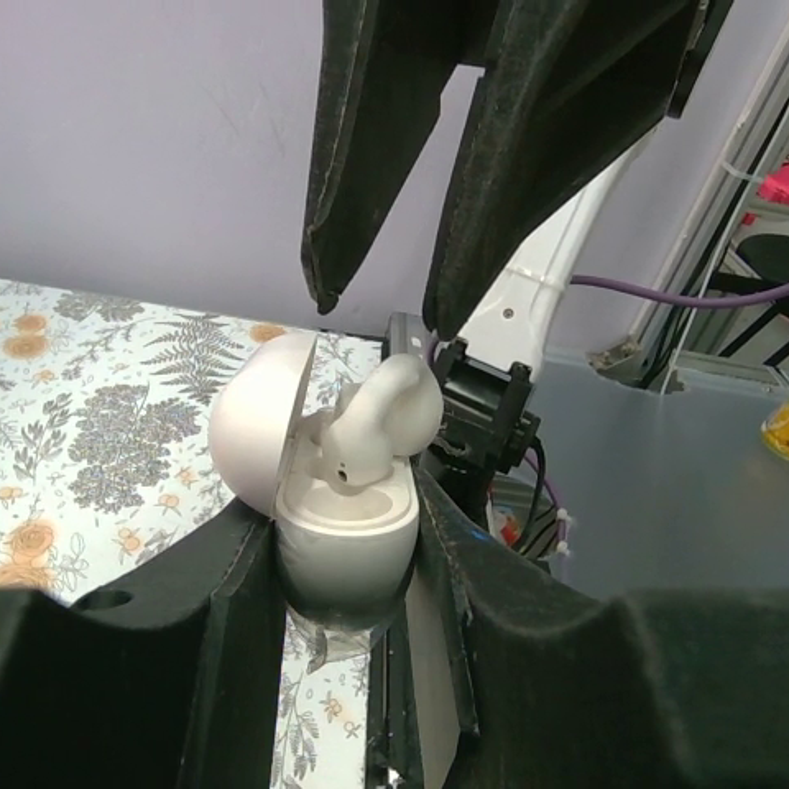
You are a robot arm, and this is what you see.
the white earbud at [387, 419] measured width: 0.6 in
the white earbud at [387, 419] range from camera: 4.4 in
